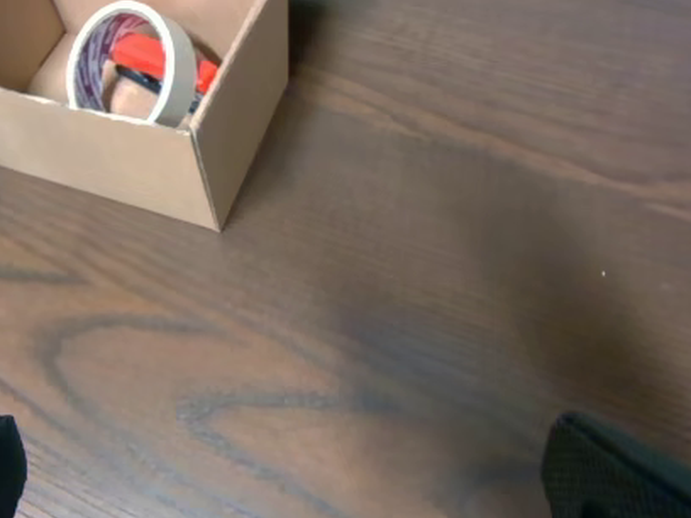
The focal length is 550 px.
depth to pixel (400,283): 34 cm
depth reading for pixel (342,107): 39 cm
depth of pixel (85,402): 29 cm
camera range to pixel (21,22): 36 cm
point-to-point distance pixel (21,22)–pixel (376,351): 33 cm
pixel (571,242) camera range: 36 cm
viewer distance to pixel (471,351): 32 cm
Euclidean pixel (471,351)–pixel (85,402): 22 cm
